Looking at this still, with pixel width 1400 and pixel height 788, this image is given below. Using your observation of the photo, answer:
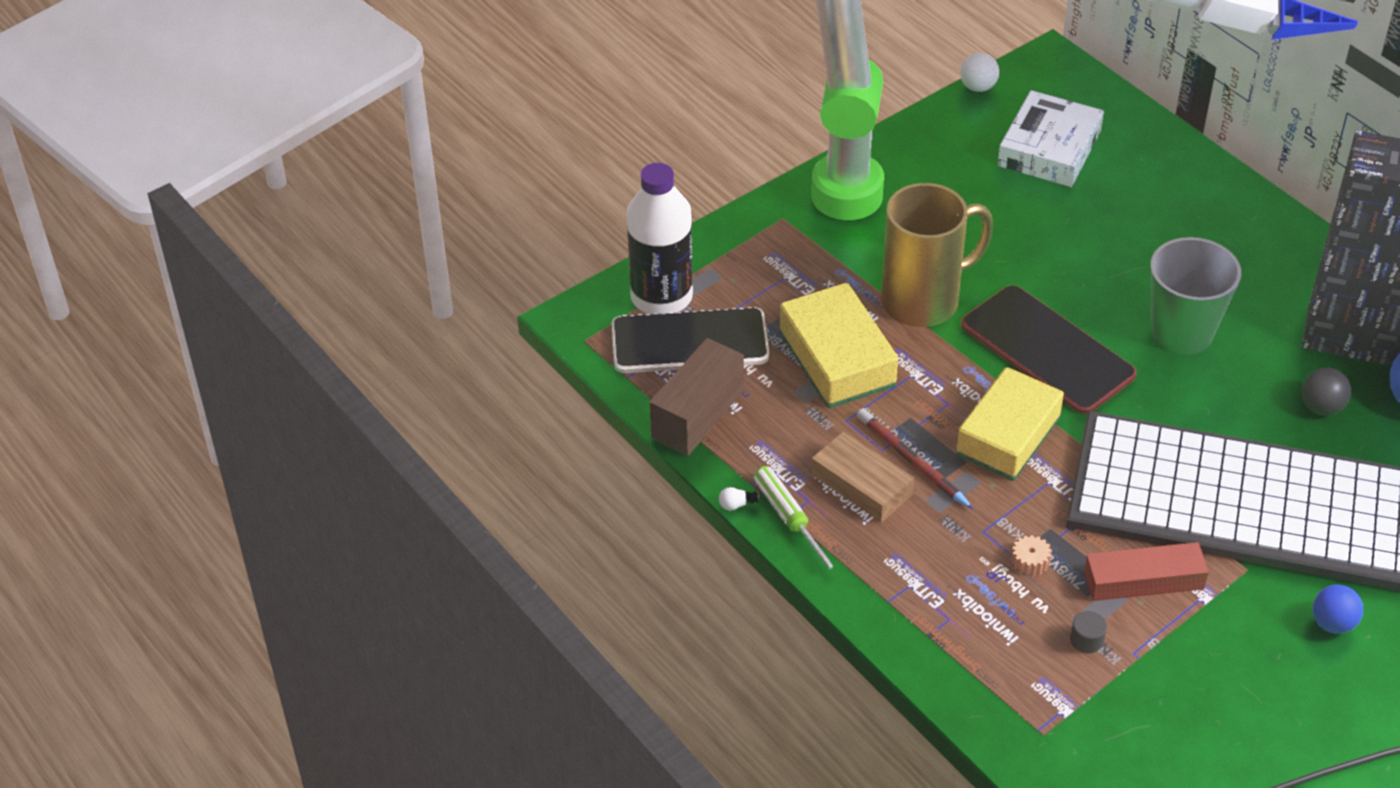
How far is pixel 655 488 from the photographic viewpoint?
2891 mm

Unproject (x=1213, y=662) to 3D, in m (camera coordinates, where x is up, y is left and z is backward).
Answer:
(-0.220, -0.421, -1.828)

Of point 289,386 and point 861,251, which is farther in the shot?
point 861,251

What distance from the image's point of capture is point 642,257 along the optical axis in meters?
2.05

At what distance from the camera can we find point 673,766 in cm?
138.3

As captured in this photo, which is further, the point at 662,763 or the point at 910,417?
the point at 910,417

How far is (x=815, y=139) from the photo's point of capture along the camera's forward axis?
10.987 ft

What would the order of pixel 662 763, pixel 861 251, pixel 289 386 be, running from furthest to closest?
pixel 861 251, pixel 289 386, pixel 662 763

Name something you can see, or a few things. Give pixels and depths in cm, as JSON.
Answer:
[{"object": "screwdriver", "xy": [786, 506], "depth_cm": 192.0}, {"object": "phone", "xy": [1048, 348], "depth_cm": 205.9}]

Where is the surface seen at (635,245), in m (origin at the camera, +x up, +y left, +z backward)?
(0.136, 0.059, -2.049)

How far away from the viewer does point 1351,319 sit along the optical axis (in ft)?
6.64

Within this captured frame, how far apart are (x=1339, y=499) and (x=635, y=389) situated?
0.63m

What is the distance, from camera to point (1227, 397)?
2.03 meters

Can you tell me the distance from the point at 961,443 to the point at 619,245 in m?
1.31

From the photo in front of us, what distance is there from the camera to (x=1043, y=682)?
5.956 ft

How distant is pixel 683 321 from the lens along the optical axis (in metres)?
2.09

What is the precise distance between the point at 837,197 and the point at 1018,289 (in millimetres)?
199

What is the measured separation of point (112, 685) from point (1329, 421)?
4.867 ft
